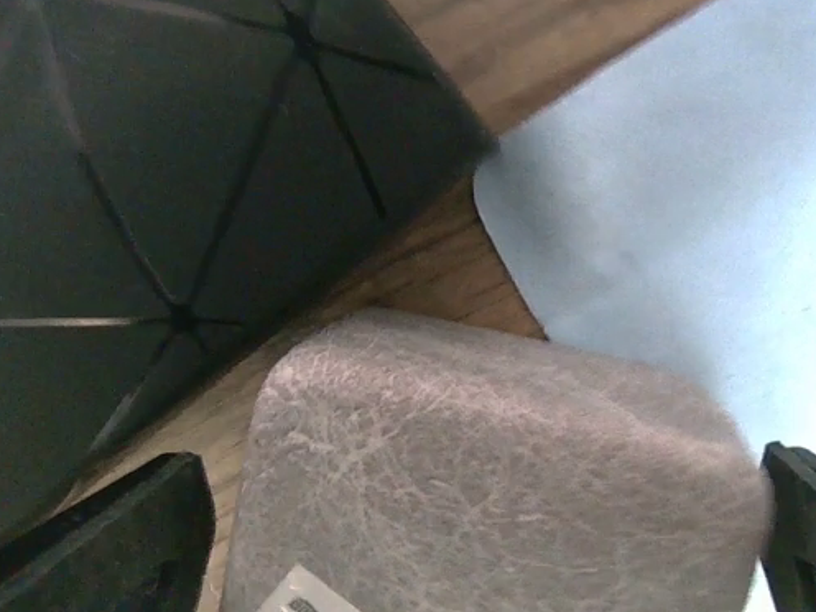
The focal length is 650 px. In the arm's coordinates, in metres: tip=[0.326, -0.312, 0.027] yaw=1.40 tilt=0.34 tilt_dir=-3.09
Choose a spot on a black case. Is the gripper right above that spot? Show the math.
Black case: pixel (196, 115)
Where the gripper would land: (482, 488)
Offset right in the image ≈ -0.031 m
Offset up in the image ≈ 0.052 m
Image right, in the arm's axes = (cos(yaw), sin(yaw)) = (cos(1.40), sin(1.40)) = (0.170, 0.985)
Image up, in the arm's axes = (-sin(yaw), cos(yaw)) = (-0.985, 0.170)
Move = offset right · image right + offset up · image up = -0.031 · (0.170, 0.985) + 0.052 · (-0.985, 0.170) = (-0.056, -0.022) m
Goal = tip + move = (0.326, -0.312) + (-0.056, -0.022) = (0.270, -0.334) m
Distance to move = √((-0.056)² + (-0.022)²) = 0.060 m
Lined up (within 0.02 m)? 0.060 ≥ 0.02, so no
